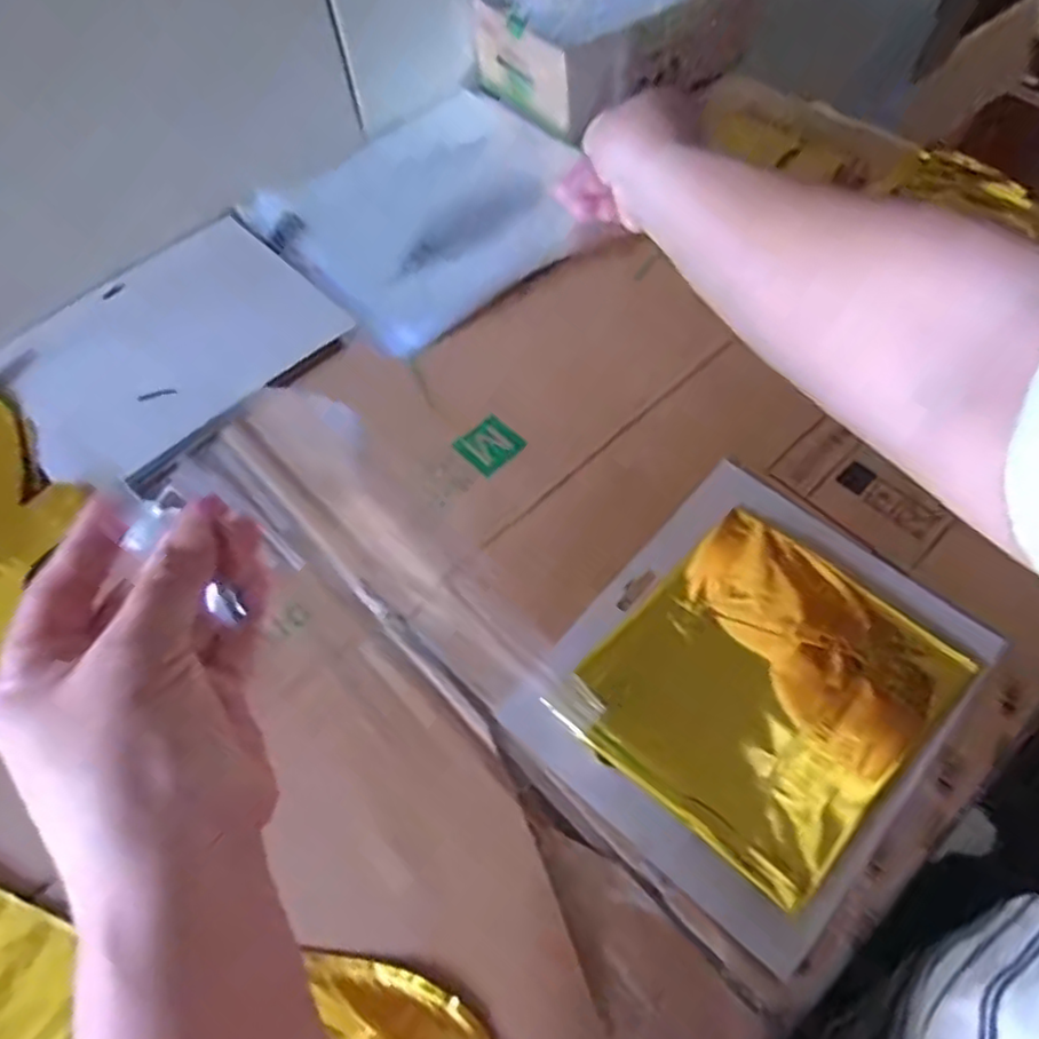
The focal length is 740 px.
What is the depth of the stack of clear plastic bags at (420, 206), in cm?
53.6
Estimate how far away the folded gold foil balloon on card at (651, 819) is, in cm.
35.5
